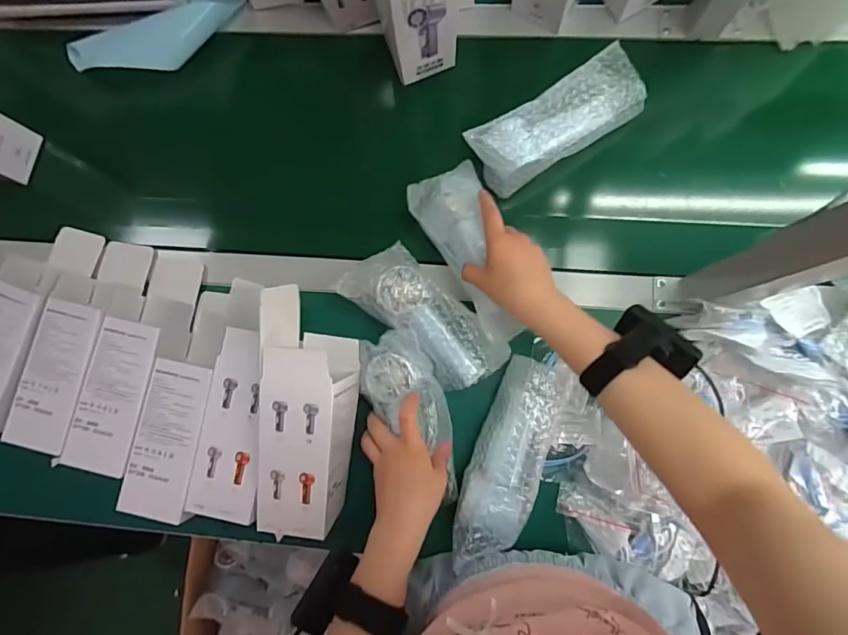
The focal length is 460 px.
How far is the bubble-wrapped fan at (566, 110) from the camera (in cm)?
53.5
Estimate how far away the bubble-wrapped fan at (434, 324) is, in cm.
51.5
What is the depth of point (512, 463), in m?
0.45
